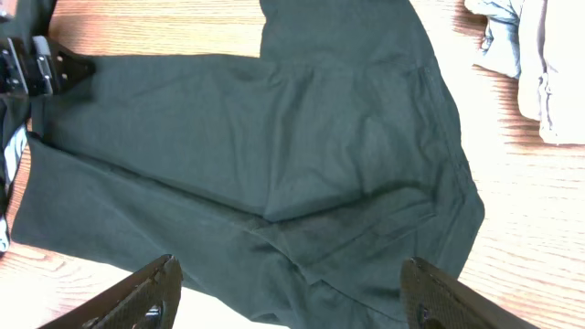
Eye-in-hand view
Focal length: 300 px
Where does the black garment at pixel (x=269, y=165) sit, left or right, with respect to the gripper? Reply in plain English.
My answer: left.
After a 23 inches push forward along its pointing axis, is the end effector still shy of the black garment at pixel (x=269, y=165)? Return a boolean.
false
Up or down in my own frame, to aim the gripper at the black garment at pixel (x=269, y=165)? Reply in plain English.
The gripper should go down.
